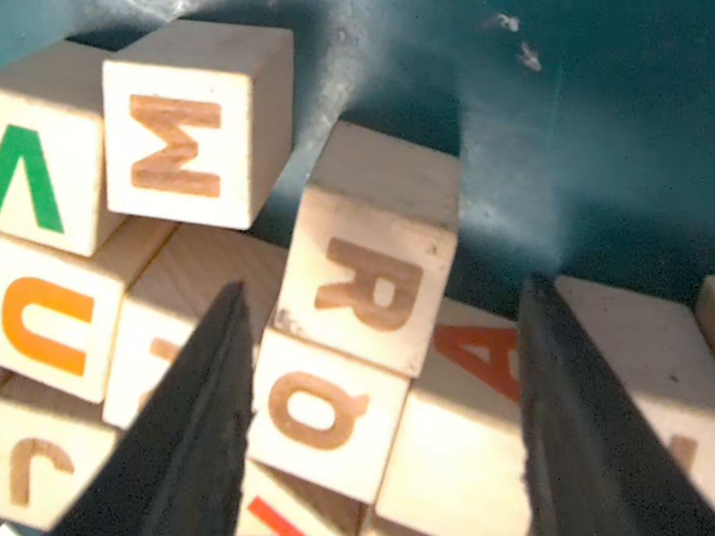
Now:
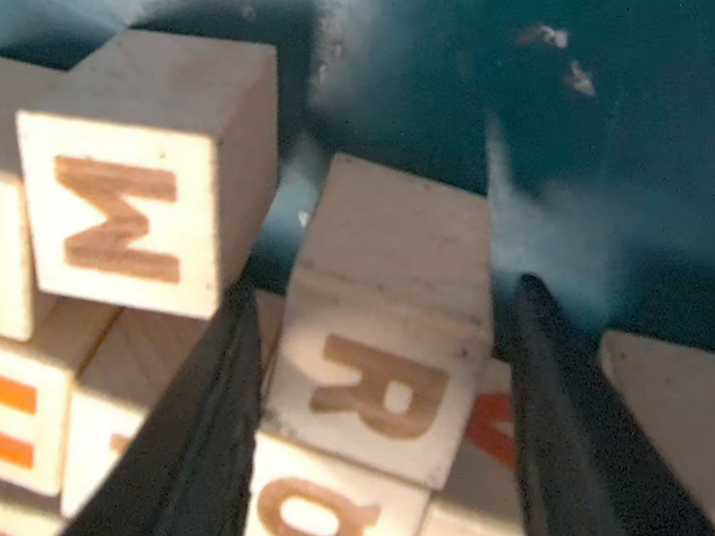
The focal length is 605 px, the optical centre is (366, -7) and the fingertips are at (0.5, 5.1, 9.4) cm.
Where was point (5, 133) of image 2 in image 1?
[89, 80]
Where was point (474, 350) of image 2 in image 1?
[442, 248]
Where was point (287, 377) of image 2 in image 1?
[297, 278]
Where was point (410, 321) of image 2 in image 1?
[393, 224]
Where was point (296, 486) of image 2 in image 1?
[301, 380]
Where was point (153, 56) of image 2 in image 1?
[199, 32]
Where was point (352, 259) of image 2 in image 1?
[349, 183]
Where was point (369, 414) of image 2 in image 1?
[361, 309]
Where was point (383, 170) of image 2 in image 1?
[376, 133]
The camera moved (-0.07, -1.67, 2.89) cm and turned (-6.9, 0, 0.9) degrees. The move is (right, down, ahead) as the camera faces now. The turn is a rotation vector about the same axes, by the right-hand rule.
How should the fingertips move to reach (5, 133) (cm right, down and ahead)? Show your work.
Same point in image 1: (89, 80)
Lens distortion: small
Corrected for the turn = (89, 80) rotated by (6.9, 0, -0.9) degrees = (93, 11)
Parallax in y = 11 - 133 = -122 px
Pixels from centre = 11 - (-7) = 18 px
Depth = (focal length * move down - pixels from centre * move ahead) / parallax = (605 * (-1.67) - 18 * 2.89) / (-122) = (-1010.35 - 52.02) / (-122) = -1062.37 / (-122) = 8.7 cm
Right of the camera = (x - centre x) * depth / focal length = (5 - 366) * 8.7 / 605 = -5.2 cm
Down from the camera = (y - centre y) * depth / focal length = (133 - (-7)) * 8.7 / 605 = 2.0 cm
Offset = (right, down, depth) - fingertips = (-5.2, 2.0, 8.7) - (0.5, 5.1, 9.4) = (-5.7, -3.1, -0.7) cm
Would the fingertips close on that exact spot? no
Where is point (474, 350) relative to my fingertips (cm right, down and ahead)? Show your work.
Same point in image 1: (442, 248)
Lens distortion: small
Corrected for the turn = (442, 248) rotated by (6.9, 0, -0.9) degrees = (442, 165)
Parallax in y = 165 - 350 = -185 px
Pixels from centre = 165 - (-7) = 172 px
Depth = (focal length * move down - pixels from centre * move ahead) / parallax = (605 * (-1.67) - 172 * 2.89) / (-185) = (-1010.35 - 497.08) / (-185) = -1507.43 / (-185) = 8.1 cm
Right of the camera ≈ 1.5 cm
Down from the camera ≈ 4.5 cm
Offset = (right, down, depth) - fingertips = (1.5, 4.5, 8.1) - (0.5, 5.1, 9.4) = (1.0, -0.6, -1.3) cm
Would the fingertips close on that exact spot? maybe
